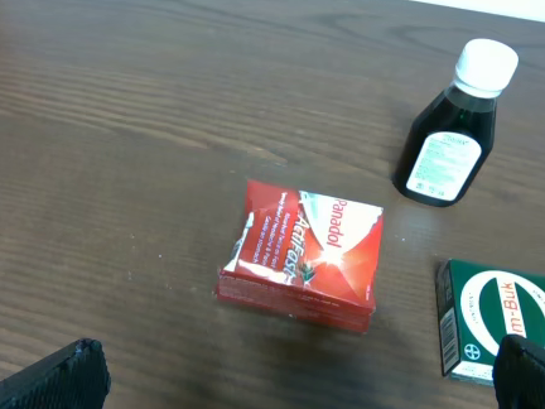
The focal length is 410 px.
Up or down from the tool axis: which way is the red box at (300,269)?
Down.
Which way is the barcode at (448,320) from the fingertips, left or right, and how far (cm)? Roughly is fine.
Right 9cm.
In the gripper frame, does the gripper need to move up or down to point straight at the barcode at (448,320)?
Down.
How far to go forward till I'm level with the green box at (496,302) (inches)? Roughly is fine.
4in.
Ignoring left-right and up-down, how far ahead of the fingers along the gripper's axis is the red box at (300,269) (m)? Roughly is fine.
0.11m.
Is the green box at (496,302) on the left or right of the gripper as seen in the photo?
Right.
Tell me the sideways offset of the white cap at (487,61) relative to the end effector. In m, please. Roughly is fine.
Right 0.11m.
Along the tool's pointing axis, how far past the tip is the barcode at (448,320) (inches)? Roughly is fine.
4in.
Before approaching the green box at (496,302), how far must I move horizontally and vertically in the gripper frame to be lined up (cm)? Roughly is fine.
Right 11cm and down 7cm.
